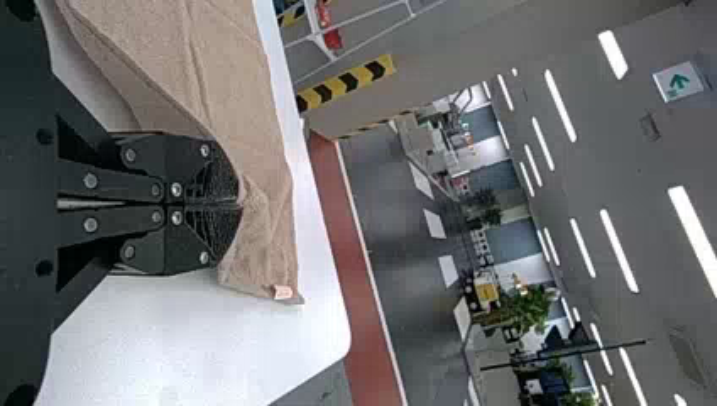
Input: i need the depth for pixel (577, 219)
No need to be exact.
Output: 737 centimetres
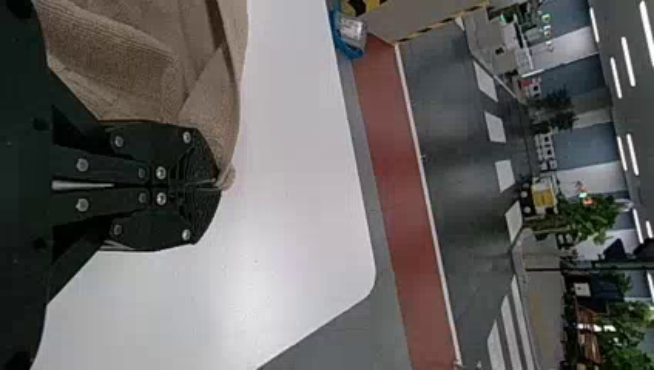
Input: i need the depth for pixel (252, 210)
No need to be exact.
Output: 34 centimetres
